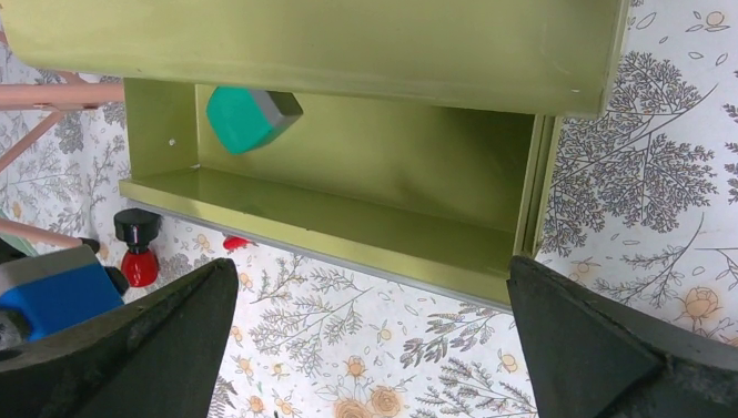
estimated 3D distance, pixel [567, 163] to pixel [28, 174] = 0.618 m
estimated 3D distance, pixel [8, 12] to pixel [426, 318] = 0.316 m
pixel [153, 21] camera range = 0.191 m
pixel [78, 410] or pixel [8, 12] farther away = pixel [8, 12]
